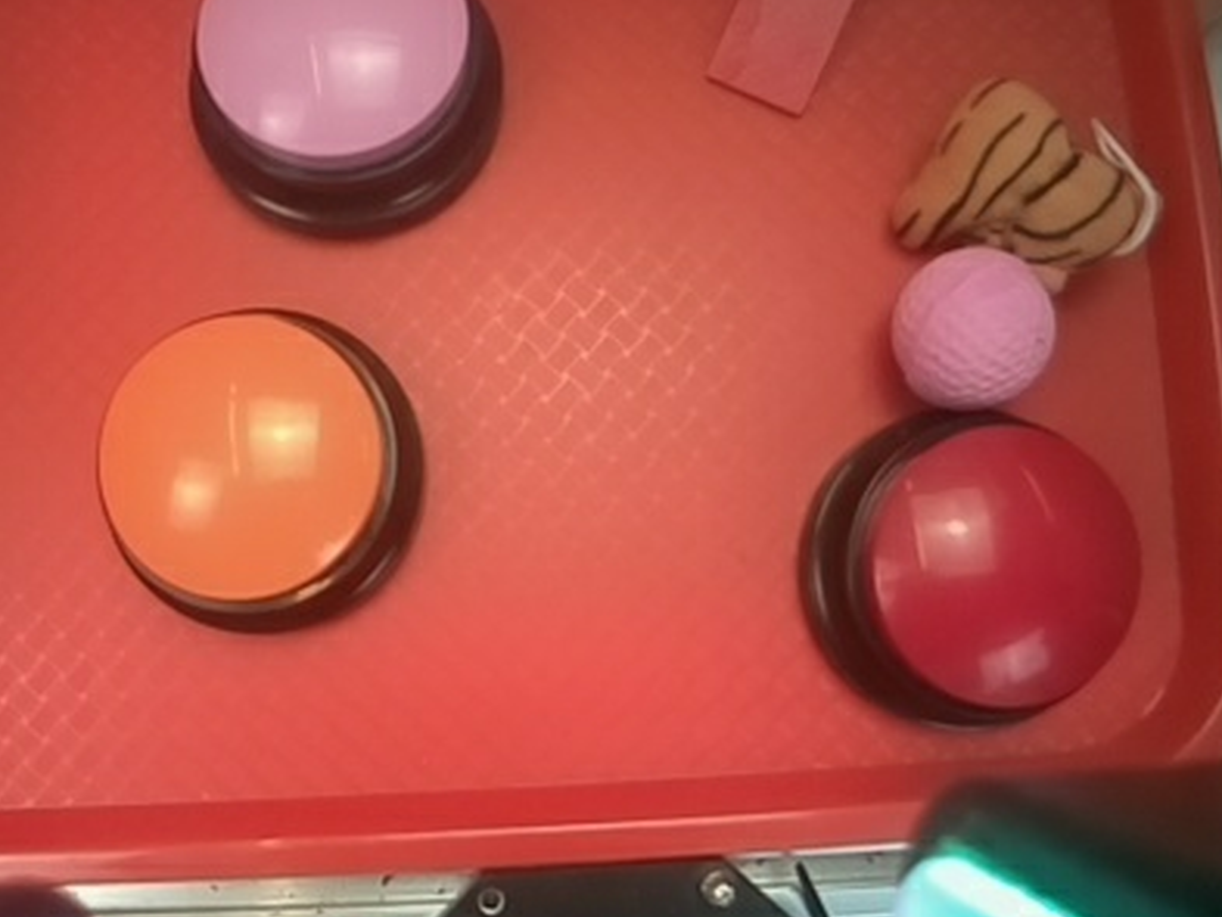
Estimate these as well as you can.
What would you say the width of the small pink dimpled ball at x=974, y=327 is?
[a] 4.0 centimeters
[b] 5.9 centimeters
[a] 4.0 centimeters

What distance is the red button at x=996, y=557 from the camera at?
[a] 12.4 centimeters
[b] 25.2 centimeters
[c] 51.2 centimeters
[b] 25.2 centimeters

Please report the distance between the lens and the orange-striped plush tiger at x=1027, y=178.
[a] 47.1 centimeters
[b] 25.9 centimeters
[b] 25.9 centimeters

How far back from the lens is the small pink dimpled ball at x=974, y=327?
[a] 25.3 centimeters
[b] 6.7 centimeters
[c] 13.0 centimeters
[a] 25.3 centimeters

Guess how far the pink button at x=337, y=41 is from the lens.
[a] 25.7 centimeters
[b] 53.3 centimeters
[a] 25.7 centimeters

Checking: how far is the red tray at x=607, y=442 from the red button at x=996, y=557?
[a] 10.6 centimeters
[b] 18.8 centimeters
[a] 10.6 centimeters

